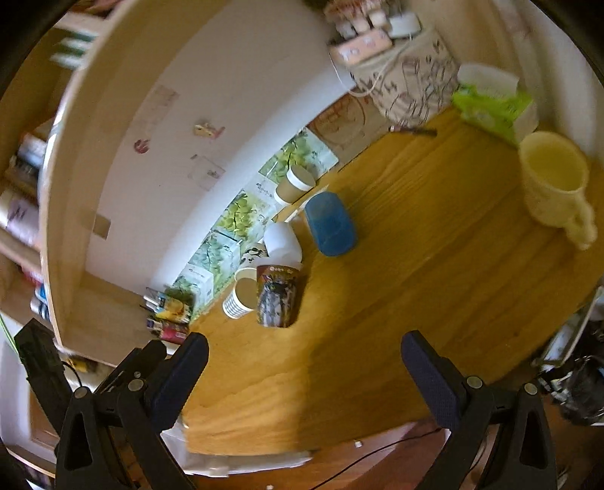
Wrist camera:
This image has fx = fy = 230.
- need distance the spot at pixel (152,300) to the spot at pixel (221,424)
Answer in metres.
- 0.465 m
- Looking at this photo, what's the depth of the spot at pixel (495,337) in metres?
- 0.183 m
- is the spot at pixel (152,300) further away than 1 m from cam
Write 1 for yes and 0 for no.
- 0
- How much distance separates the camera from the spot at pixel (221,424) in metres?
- 0.429 m
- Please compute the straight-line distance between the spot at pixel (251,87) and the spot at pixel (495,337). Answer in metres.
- 0.574 m
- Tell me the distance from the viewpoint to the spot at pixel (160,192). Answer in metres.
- 0.477 m
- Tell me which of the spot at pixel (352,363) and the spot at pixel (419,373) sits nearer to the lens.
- The spot at pixel (419,373)
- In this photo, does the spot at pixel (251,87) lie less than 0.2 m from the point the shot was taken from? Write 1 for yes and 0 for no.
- 0
